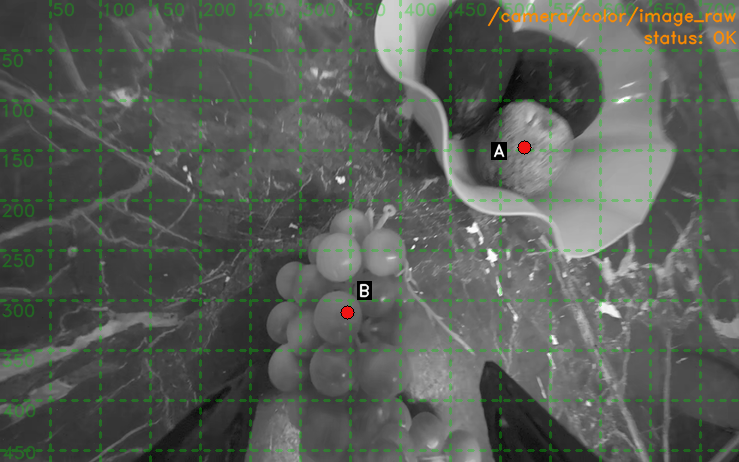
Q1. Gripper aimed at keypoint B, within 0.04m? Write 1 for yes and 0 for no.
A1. 1

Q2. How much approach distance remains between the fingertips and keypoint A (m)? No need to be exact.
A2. 0.10

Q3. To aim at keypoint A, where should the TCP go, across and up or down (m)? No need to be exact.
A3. 0.10 to the right, 0.06 up

